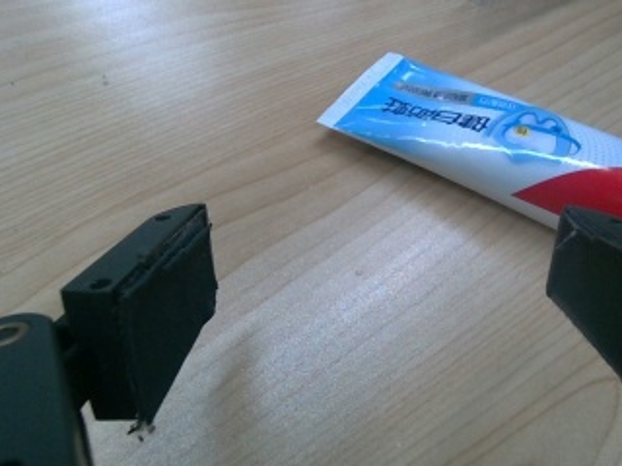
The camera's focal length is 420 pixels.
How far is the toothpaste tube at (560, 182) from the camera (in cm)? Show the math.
Real size ≈ 3.7 cm
Edge pixels: (542, 222), (586, 127)
Size in pixels = √((586 - 542)² + (222 - 127)²) = 105 px
Depth = focal length · real size / size in pixels = 420 · 3.7 / 105 = 14.8 cm
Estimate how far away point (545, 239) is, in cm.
15.7
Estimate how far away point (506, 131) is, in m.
0.149
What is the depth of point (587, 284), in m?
0.084
